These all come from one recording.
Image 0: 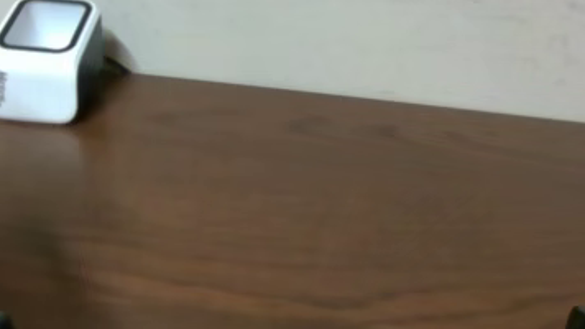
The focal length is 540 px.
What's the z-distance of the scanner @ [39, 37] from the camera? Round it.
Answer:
about 48 centimetres
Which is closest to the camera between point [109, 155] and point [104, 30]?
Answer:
point [109, 155]
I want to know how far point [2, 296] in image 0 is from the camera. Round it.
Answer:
about 30 centimetres
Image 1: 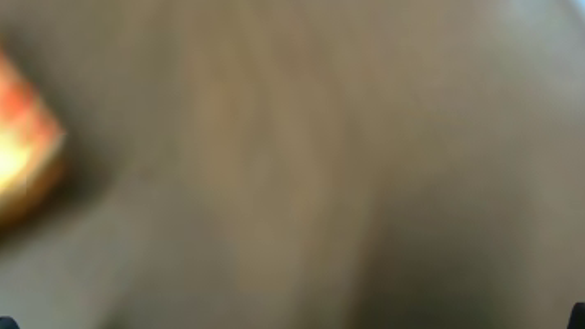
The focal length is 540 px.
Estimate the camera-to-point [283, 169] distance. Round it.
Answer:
about 15 centimetres
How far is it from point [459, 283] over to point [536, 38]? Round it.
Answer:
about 11 centimetres
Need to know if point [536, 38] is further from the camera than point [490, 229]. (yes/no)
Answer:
yes
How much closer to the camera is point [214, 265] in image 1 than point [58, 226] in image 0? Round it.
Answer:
23 centimetres
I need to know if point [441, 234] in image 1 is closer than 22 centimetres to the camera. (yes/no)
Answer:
yes
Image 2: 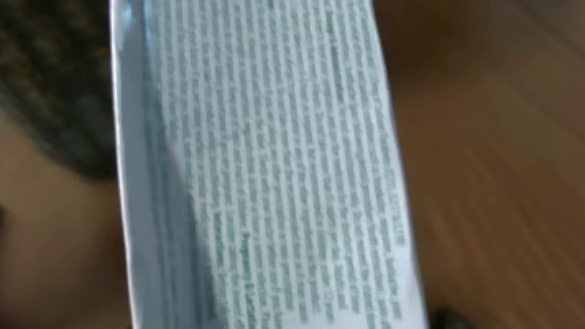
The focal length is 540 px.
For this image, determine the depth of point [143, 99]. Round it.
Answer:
about 9 centimetres
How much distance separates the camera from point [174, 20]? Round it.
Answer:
about 9 centimetres
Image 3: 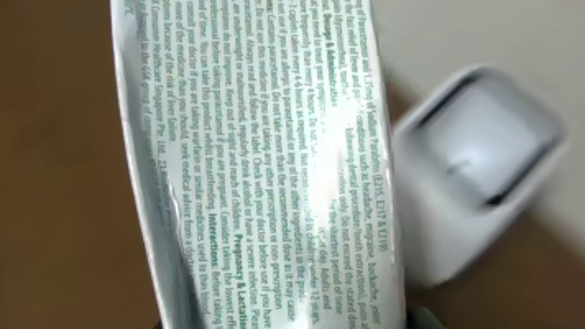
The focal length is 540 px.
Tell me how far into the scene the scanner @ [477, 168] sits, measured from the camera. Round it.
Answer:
about 32 centimetres
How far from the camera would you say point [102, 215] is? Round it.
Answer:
about 31 centimetres
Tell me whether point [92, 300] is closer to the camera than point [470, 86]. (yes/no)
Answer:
yes
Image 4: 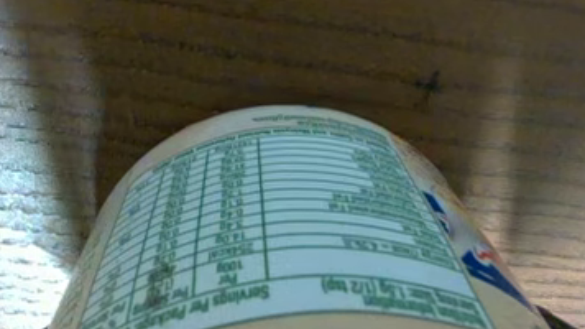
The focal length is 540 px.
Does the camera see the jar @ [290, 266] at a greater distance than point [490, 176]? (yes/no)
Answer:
no
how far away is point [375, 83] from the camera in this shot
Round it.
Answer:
about 9 centimetres
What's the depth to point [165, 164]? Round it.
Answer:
about 8 centimetres
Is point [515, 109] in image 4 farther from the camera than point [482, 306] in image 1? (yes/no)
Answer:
no
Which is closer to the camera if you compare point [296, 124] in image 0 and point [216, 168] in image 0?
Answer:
point [216, 168] in image 0
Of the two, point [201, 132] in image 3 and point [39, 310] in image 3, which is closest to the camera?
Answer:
point [201, 132] in image 3
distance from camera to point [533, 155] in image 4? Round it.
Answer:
about 10 centimetres
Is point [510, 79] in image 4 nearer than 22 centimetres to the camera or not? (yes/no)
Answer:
yes
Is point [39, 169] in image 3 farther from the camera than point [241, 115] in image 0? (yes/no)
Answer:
no
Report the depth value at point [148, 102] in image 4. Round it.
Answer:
about 9 centimetres
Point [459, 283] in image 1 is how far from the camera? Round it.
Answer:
about 16 centimetres
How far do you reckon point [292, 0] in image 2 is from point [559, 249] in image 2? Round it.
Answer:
about 31 centimetres
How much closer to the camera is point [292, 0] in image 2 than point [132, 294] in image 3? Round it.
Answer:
20 centimetres
